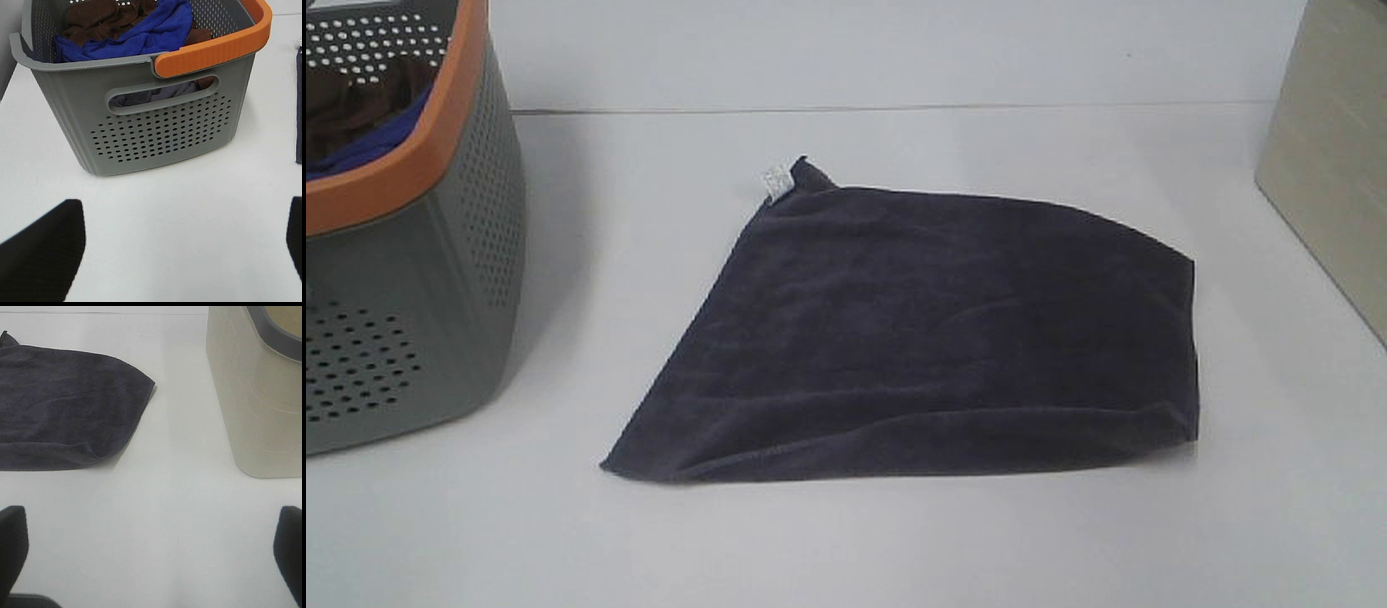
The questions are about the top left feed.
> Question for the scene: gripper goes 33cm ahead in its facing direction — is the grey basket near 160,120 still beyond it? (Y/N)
N
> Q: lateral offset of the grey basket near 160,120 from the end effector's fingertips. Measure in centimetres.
2.4cm left or so.
